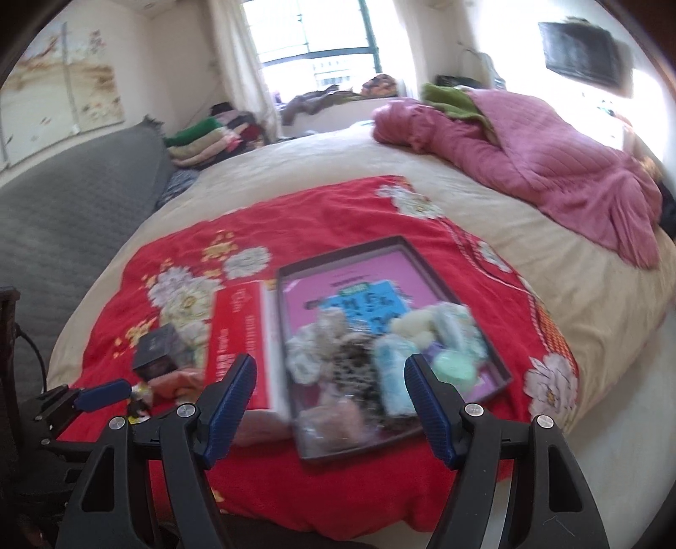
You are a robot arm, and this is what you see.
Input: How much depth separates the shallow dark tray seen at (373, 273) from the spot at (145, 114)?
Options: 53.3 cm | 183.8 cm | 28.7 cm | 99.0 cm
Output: 99.0 cm
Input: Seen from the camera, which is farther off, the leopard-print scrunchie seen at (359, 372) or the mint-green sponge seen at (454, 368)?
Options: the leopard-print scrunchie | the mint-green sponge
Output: the leopard-print scrunchie
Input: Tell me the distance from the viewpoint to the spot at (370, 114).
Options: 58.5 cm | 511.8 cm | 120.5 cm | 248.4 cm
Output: 248.4 cm
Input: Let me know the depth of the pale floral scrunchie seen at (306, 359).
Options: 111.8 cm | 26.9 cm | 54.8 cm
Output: 26.9 cm
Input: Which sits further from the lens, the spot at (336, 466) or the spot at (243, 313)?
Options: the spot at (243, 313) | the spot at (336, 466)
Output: the spot at (243, 313)
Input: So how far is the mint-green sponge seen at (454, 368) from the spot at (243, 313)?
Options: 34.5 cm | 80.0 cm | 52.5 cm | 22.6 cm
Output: 22.6 cm
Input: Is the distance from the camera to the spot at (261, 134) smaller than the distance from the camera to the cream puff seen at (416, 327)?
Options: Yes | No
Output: No
